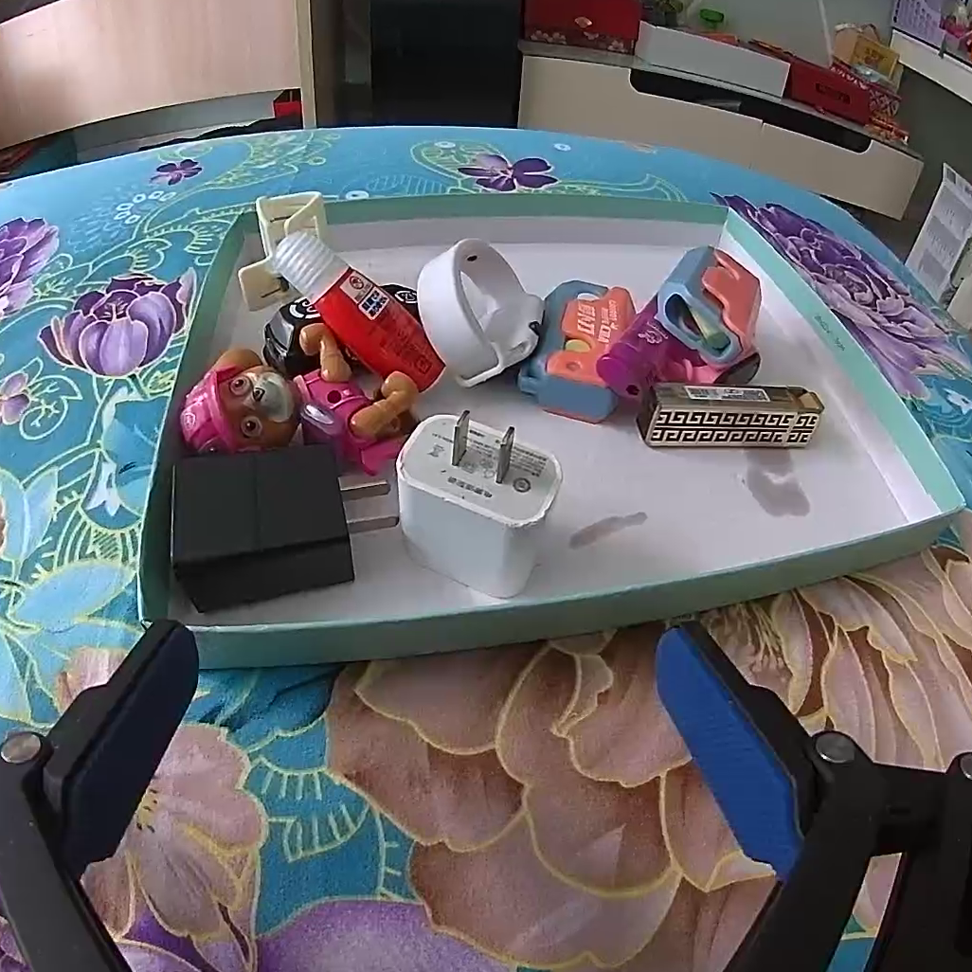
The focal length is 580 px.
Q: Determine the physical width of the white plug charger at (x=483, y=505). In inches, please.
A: 1.5
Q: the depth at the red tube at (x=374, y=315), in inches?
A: 7.8
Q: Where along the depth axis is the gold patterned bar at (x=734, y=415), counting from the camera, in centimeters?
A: 19.4
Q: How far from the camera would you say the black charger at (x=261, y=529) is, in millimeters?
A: 154
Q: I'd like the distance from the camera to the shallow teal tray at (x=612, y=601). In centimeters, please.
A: 14.3
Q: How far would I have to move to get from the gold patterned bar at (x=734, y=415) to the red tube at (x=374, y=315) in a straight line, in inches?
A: 5.4
